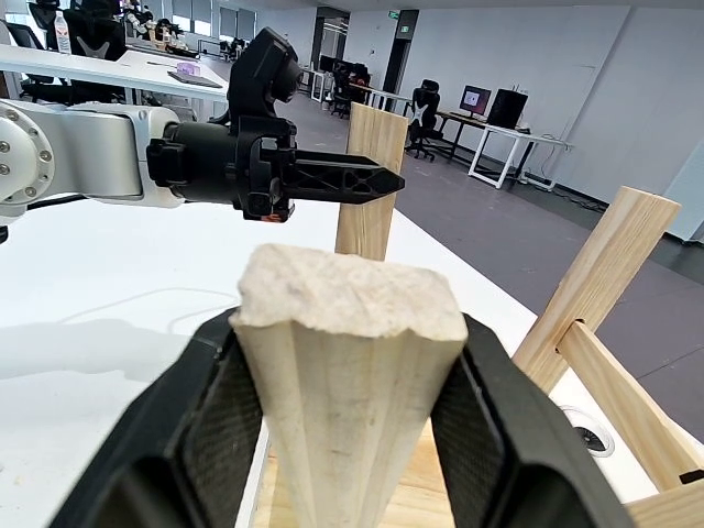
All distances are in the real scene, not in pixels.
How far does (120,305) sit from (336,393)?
0.36m

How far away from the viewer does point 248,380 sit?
0.234ft

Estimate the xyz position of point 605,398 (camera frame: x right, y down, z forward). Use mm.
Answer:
(147, 66, 192)

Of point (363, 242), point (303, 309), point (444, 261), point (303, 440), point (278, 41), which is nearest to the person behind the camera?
point (303, 309)

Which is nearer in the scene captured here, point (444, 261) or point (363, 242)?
point (363, 242)

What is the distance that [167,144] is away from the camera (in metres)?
0.20

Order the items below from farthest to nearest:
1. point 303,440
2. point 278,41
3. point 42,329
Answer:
point 42,329 > point 278,41 > point 303,440

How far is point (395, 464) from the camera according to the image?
9.2cm

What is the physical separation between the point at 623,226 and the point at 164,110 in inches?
11.38

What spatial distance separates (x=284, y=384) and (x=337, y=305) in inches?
0.87

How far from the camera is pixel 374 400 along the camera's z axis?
0.07 metres

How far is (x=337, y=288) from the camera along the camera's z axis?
6.9cm

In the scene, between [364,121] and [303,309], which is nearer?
[303,309]

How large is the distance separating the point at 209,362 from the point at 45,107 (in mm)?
231

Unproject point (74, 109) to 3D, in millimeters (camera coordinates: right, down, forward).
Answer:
(-158, -100, 190)

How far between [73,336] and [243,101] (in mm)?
264

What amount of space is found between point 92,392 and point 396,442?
28.0cm

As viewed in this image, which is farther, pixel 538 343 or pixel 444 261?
pixel 444 261

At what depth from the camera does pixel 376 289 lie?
7.1 centimetres

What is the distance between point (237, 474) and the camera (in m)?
0.07

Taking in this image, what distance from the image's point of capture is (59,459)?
218 mm

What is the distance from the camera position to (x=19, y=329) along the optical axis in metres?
0.29

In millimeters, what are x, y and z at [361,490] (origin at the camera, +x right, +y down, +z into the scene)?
(3, 60, 97)
